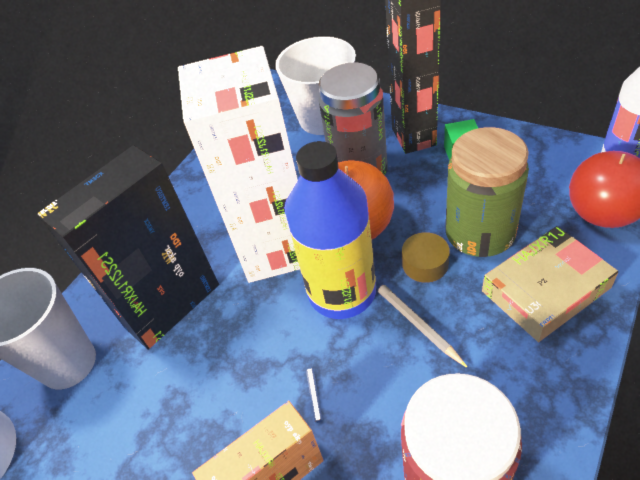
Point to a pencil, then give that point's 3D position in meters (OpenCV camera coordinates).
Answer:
(419,323), at (0.088, 0.074, 0.508)

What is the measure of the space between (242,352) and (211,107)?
0.224 metres

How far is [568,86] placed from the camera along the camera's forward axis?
5.359 feet

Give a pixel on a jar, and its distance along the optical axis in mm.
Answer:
(460,431), 358 mm

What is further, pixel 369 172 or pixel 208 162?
pixel 369 172

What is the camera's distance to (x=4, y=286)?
19.36 inches

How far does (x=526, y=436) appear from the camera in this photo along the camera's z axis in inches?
17.43

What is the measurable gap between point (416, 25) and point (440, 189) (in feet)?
0.561

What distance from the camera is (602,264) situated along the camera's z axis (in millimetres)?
500

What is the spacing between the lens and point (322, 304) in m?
0.521

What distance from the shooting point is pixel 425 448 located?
0.355 metres

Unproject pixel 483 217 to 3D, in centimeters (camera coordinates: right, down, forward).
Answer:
(14.4, -2.0, 50.5)

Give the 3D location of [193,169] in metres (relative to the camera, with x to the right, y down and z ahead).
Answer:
(-0.153, -0.085, 0.693)

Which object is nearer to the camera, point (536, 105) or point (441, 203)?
point (441, 203)

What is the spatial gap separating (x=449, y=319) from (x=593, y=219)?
16.6 cm

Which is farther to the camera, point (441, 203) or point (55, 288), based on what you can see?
point (441, 203)

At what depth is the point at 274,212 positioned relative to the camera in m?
0.507

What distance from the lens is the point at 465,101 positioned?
165.3 cm

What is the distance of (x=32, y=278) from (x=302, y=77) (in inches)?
15.31
